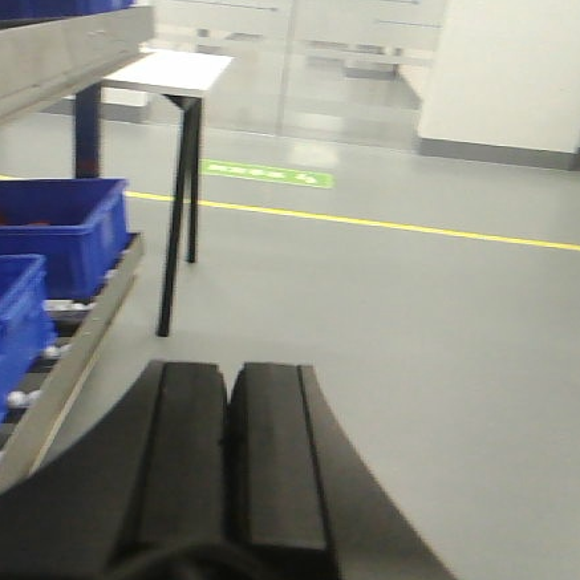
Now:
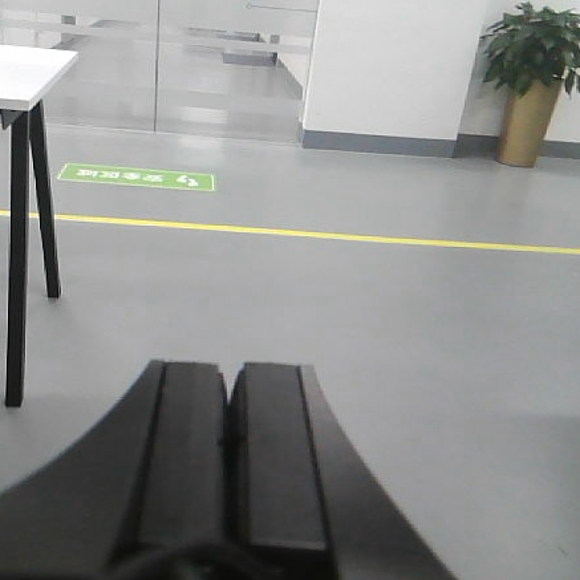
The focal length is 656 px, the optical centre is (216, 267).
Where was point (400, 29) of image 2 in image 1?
[519, 39]
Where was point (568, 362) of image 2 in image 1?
out of view
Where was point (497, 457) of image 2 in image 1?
out of view
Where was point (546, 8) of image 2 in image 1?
out of view
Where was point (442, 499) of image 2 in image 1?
[525, 494]
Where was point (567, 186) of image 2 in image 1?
out of view
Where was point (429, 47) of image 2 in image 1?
[549, 57]
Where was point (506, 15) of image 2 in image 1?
out of view
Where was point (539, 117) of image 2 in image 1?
out of view
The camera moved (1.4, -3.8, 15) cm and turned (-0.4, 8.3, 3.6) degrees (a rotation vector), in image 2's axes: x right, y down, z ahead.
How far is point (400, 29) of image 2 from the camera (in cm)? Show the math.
Same point in image 1: (519, 39)
Lens distortion: small
With the camera's turn undone = (519, 39) rotated by (0.4, -8.3, -3.6) degrees = (397, 31)
Disparity in x = 397 - 400 = -3 px, too small to triangulate
Estimated depth ≈ 409.4 cm
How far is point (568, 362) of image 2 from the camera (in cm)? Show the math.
Same point in image 1: out of view, so can't triangulate
Estimated depth ≈ 198.3 cm
